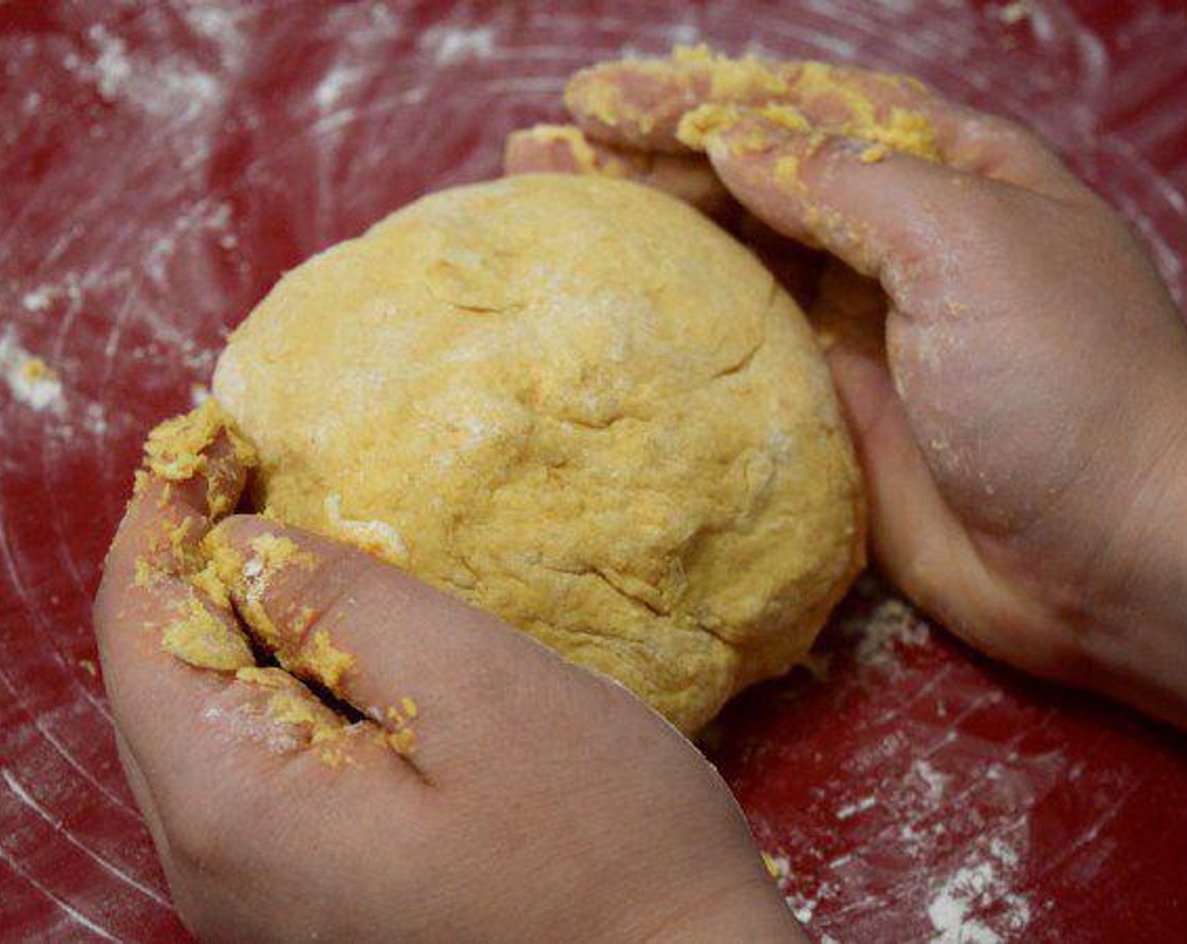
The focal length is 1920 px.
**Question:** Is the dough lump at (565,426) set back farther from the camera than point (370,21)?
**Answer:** No.

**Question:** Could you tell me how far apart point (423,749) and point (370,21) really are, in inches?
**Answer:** 11.1 inches.

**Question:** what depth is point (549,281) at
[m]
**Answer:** 0.418 meters.

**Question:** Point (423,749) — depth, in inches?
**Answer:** 14.2 inches.

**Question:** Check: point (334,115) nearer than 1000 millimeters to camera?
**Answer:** Yes.

